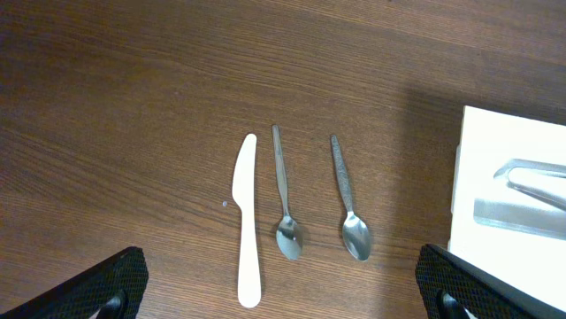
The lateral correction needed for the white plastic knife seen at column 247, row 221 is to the left.
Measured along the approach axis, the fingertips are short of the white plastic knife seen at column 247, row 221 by 16.8 centimetres.
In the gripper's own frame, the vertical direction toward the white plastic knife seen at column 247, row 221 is down.
